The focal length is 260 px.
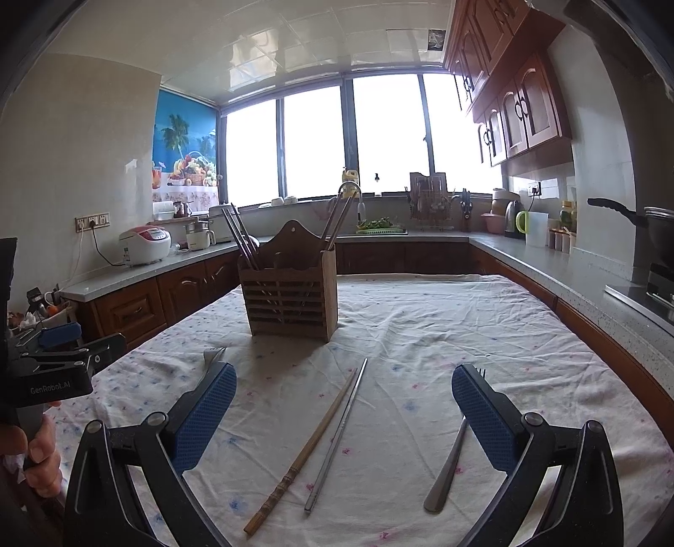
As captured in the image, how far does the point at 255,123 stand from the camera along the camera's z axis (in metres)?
2.099

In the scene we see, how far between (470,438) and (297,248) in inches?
14.58

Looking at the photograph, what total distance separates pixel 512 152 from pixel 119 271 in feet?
7.253

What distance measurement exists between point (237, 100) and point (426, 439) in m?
2.993

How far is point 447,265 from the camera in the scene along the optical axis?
4.445 feet

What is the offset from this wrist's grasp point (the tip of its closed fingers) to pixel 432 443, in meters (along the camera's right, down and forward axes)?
(0.078, 0.100, 0.060)

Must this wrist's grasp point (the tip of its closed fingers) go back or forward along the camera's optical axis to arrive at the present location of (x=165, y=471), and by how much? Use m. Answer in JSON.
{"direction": "back", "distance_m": 0.088}

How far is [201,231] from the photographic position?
151.0 centimetres

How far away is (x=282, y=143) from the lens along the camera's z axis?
2106mm

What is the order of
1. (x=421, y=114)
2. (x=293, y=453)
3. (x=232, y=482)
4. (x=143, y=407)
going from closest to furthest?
(x=232, y=482), (x=293, y=453), (x=143, y=407), (x=421, y=114)

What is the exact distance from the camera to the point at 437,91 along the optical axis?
1.653m

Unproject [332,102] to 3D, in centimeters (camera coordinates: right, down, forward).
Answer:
(-9.5, -168.2, 190.5)

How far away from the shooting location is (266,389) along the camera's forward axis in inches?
11.15

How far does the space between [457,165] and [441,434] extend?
215.7 centimetres

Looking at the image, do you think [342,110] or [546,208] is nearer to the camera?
[546,208]

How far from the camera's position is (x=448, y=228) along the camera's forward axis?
164.5 cm

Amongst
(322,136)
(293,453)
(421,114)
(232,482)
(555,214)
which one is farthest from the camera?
(322,136)

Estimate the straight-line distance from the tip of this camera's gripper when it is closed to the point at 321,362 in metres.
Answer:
0.220

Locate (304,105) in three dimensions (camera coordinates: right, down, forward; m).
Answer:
(-0.354, -1.714, 1.968)

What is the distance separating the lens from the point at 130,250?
106.4 centimetres

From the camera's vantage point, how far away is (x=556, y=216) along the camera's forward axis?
1060mm

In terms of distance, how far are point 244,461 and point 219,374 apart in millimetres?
148

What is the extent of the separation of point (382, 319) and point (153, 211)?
1.834 meters

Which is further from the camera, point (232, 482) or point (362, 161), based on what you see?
point (362, 161)

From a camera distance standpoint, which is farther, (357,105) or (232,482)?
(357,105)

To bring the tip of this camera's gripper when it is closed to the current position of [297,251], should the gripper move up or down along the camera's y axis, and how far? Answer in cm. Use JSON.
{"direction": "up", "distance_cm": 9.9}

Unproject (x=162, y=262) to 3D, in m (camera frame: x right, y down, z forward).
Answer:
(-0.954, -0.138, 1.134)
